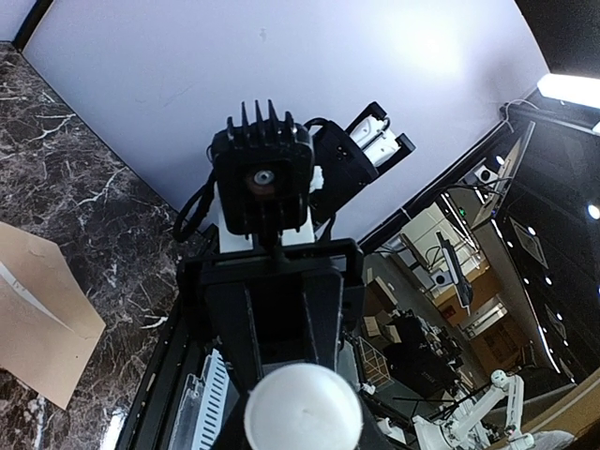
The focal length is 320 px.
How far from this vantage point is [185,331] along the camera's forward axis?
456 mm

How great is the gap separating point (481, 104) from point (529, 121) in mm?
138

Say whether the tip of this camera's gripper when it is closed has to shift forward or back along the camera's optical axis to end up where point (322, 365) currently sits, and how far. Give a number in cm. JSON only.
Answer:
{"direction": "forward", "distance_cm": 3.1}

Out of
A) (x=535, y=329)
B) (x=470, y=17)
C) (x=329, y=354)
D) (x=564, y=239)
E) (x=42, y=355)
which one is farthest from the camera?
(x=535, y=329)

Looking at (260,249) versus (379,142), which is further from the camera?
(379,142)

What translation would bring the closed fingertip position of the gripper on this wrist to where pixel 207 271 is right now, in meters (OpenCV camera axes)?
(-0.046, -0.031, 0.068)

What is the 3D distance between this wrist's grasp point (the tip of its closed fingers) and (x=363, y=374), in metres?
0.843

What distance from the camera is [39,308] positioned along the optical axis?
27.7 cm

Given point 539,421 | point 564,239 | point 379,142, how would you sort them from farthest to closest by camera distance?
point 564,239 > point 539,421 > point 379,142

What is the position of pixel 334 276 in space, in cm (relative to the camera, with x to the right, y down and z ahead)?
(2.0, 2.4, 15.3)

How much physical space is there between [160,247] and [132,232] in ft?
0.196

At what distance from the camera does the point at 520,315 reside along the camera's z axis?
5.023m

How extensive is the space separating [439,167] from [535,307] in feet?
20.888

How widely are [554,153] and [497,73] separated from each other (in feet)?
10.886

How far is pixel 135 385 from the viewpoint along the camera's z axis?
32.5 centimetres

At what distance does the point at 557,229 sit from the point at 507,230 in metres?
1.625

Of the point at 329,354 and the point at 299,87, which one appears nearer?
the point at 329,354

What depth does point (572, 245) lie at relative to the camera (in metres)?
3.175

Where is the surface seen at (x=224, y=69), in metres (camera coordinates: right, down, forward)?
(-0.141, -0.327, 0.609)

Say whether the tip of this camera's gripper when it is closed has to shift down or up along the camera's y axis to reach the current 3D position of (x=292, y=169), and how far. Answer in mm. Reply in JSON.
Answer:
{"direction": "up", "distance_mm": 76}

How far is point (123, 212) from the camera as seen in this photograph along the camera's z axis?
520 mm

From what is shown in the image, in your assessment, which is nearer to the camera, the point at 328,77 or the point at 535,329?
the point at 328,77

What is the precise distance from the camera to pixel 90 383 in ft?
0.912

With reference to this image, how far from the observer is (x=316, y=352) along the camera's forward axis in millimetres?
127

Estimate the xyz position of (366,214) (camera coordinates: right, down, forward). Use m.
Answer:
(0.174, -0.028, 0.745)

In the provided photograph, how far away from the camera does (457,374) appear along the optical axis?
3.220 metres

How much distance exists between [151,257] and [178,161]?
10.67 inches
